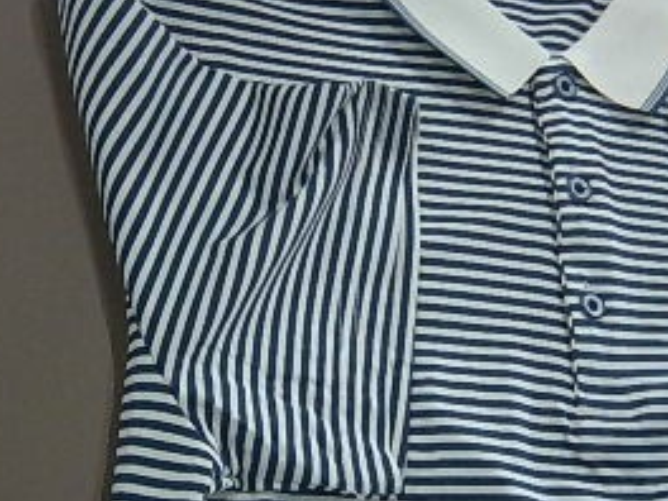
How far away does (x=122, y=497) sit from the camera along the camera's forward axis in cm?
37.9

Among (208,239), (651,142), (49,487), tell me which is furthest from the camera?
(651,142)

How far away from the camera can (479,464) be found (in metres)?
0.423

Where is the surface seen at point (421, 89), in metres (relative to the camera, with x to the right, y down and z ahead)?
(0.036, -0.066, 0.494)

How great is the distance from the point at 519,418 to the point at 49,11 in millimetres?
236

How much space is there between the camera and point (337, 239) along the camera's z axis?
447mm

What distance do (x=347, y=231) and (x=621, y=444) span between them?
13.3 cm

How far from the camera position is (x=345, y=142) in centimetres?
46.0

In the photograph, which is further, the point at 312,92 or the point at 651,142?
the point at 651,142

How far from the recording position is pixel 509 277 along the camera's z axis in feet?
1.524

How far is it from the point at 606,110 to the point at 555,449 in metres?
0.159

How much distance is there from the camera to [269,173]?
447mm

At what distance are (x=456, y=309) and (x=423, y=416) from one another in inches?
1.87

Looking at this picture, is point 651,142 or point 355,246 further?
point 651,142

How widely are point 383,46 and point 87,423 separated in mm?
204

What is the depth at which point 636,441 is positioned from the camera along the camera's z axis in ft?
1.480

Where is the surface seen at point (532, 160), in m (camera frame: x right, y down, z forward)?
(0.082, -0.037, 0.492)

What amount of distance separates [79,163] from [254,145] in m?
0.066

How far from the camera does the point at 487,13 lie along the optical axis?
0.511 meters

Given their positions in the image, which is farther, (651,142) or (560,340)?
(651,142)

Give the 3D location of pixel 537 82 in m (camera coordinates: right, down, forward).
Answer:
(0.086, -0.071, 0.507)

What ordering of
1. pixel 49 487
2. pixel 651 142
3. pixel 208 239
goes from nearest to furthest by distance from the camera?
pixel 49 487, pixel 208 239, pixel 651 142

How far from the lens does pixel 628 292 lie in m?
0.479
